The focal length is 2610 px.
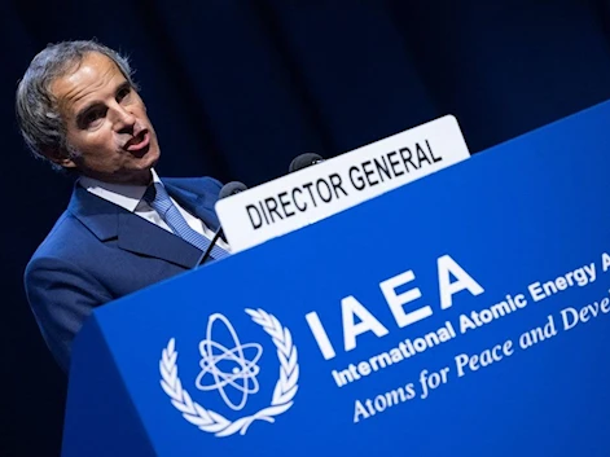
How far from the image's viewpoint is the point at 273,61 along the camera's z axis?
944 centimetres

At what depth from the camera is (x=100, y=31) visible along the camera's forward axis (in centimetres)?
900

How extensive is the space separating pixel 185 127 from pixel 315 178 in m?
4.98

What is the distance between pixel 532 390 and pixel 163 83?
507 centimetres

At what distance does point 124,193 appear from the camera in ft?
19.4

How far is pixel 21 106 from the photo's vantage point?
5.98 m

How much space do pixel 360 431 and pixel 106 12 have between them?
5153 mm

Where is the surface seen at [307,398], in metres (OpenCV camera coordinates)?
(0.00, 0.26, 3.99)

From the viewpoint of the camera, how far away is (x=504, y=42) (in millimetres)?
9972

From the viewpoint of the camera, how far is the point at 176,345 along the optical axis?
154 inches

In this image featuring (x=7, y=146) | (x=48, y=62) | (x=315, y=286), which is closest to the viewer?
(x=315, y=286)

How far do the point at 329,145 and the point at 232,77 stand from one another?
1.59 feet

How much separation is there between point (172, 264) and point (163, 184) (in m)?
0.54

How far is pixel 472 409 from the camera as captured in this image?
417 cm

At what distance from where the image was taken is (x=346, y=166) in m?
4.35

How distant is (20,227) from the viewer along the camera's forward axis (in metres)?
8.84

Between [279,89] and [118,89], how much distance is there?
3553 mm

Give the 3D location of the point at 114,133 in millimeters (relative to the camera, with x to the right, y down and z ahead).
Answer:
(-424, -210, 5804)

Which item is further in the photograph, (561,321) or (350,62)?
(350,62)

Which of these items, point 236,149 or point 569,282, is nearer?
point 569,282

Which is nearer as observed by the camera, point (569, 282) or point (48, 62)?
point (569, 282)

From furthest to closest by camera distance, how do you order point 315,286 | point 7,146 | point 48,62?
1. point 7,146
2. point 48,62
3. point 315,286

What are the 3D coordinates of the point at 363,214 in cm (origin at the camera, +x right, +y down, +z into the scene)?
(9, -2, 417)
